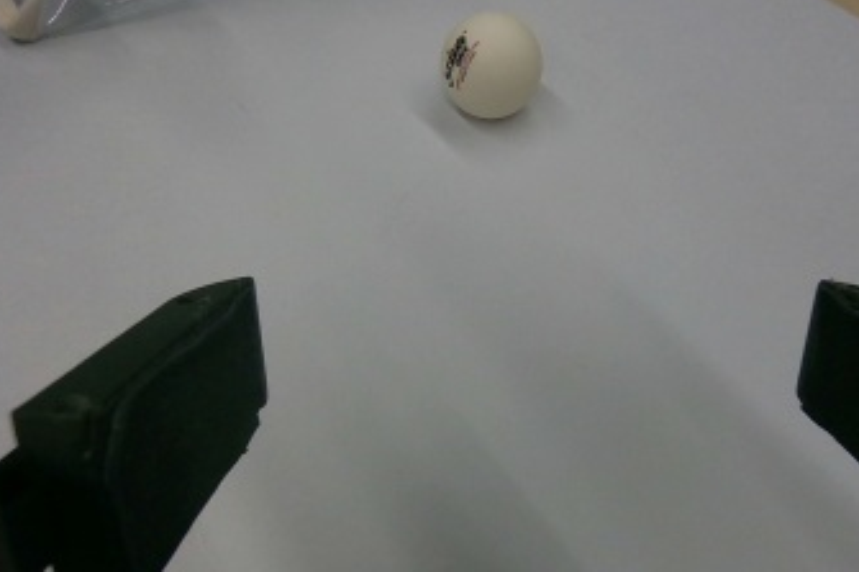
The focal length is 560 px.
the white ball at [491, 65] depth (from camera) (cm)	20.1
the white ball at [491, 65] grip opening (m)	0.037
